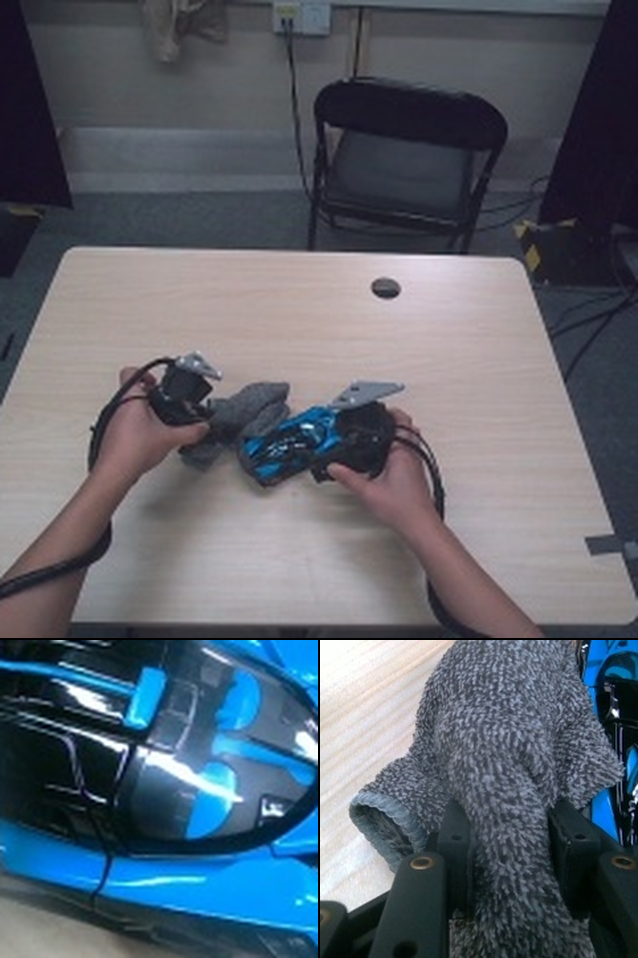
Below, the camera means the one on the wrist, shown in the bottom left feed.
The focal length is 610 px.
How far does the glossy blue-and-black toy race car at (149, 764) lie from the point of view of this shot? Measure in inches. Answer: 3.7 inches
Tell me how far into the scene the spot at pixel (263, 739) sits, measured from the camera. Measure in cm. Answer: 9.0 centimeters
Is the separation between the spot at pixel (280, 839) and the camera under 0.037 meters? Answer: Nope
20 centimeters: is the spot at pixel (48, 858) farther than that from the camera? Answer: Nope
